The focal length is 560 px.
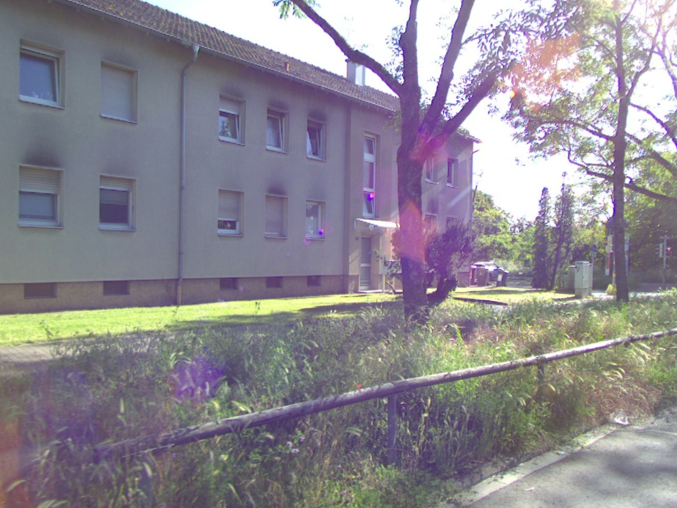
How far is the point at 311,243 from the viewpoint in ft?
65.6

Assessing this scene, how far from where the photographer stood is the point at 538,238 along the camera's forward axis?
2991cm

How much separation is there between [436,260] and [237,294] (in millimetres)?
6900

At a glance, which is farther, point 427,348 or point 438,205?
point 438,205

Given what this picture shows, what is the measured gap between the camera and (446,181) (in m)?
27.5

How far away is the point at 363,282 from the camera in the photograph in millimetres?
22552

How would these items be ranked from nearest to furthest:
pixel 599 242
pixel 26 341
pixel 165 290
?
pixel 26 341
pixel 165 290
pixel 599 242

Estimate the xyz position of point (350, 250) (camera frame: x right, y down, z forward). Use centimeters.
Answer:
(42, -14, 2135)

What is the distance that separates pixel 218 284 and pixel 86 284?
13.9ft

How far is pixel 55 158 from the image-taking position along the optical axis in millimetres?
12649

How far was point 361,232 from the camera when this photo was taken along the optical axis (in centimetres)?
2180

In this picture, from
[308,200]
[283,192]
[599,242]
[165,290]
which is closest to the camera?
[165,290]

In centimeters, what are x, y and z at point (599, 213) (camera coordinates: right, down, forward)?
(2297, -345, 5400)

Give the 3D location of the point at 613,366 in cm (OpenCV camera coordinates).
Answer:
(317, 127, 706)

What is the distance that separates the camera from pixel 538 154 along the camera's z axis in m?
22.4

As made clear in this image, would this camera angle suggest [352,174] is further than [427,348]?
Yes

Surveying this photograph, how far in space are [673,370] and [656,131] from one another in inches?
637

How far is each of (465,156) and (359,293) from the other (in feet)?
40.7

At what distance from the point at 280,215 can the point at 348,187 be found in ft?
11.7

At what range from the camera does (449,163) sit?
3030 cm

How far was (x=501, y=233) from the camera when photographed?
64.8 meters

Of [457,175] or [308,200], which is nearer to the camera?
[308,200]

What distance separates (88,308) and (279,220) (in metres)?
7.65
